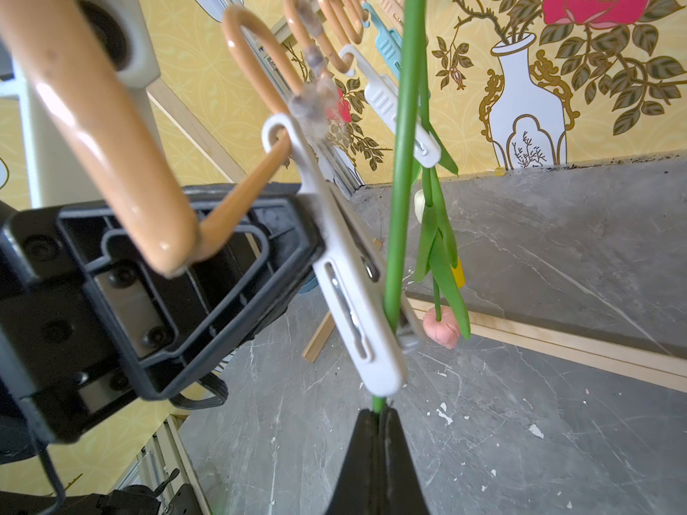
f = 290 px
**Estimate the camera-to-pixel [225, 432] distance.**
55.4 cm or so.

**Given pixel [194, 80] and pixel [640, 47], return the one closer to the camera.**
Pixel [640, 47] is the nearer one.

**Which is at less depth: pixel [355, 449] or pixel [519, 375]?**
Pixel [355, 449] sits closer.

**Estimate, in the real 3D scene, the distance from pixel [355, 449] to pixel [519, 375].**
Estimated: 32.8 cm.

